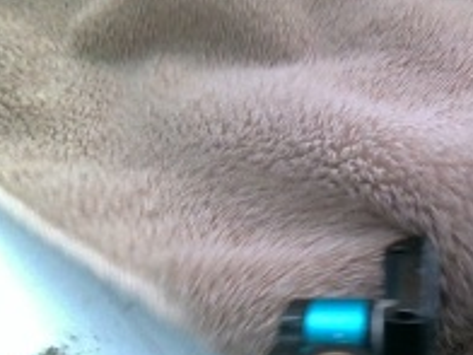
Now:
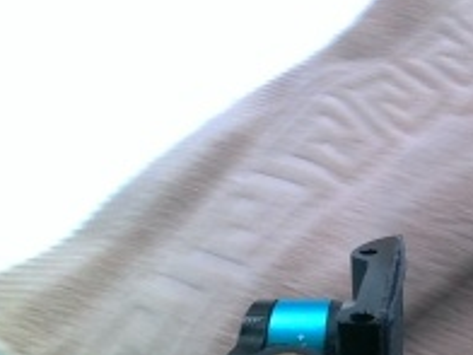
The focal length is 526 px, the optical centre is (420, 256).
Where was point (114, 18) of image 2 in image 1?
out of view
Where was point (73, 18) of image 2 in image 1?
out of view
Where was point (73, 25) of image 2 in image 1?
out of view
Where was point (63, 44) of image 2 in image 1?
out of view
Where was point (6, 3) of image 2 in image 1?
out of view
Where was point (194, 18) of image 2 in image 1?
out of view
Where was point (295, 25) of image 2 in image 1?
out of view
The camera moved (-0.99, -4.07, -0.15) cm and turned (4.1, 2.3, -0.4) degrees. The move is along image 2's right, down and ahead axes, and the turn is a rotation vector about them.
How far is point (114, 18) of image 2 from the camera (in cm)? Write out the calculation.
Same point in image 1: out of view, so can't triangulate
Depth by eye ≈ 26.9 cm
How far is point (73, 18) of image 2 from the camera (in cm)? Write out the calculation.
Same point in image 1: out of view, so can't triangulate
Depth by eye ≈ 26.7 cm
